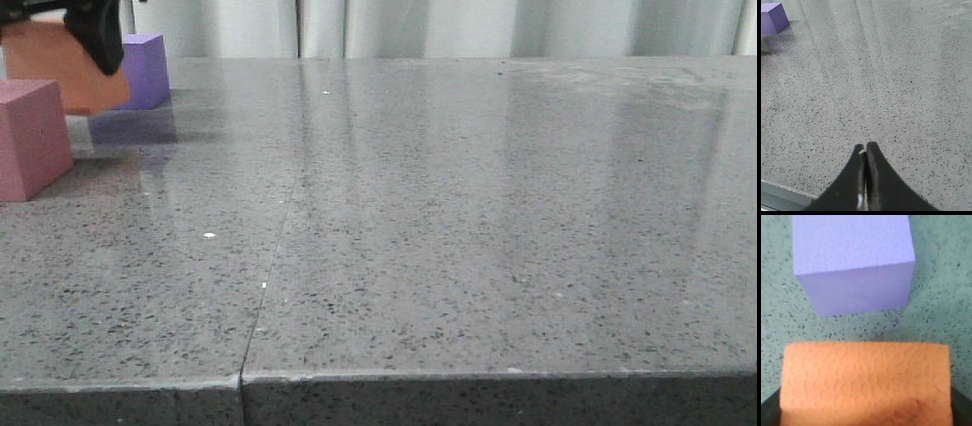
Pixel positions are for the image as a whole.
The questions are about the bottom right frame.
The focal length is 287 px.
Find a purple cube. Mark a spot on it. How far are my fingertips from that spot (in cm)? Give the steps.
Where the fingertips would meet: at (863, 421), depth ≈ 11.6 cm
Purple cube: at (851, 258), depth ≈ 13.8 cm
Ahead = object depth - fingertip depth = 13.8 - 11.6 = 2.2 cm
Right of the fingertips ≈ -0.6 cm
Down from the fingertips ≈ -7.2 cm
Total distance = √(ahead² + right² + down²) = √(2.2² + (-0.6)² + (-7.2)²) = 7.6 cm
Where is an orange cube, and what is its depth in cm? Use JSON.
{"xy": [865, 410], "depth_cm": 9.4}
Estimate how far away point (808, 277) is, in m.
0.141
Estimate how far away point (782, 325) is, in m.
0.196
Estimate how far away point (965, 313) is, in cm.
19.0
